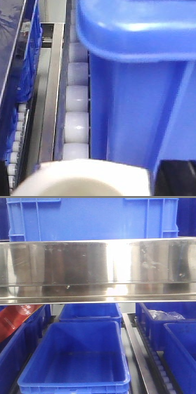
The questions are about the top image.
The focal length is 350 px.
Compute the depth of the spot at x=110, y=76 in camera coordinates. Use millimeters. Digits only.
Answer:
169
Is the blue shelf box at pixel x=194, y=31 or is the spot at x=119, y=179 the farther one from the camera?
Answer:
blue shelf box at pixel x=194, y=31
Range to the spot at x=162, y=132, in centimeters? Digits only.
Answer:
19.0
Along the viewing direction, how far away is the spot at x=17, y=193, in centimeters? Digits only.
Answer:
9.3
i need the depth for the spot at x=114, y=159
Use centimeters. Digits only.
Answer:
22.1
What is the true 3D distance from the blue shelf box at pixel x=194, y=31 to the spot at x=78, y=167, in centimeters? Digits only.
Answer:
6.8
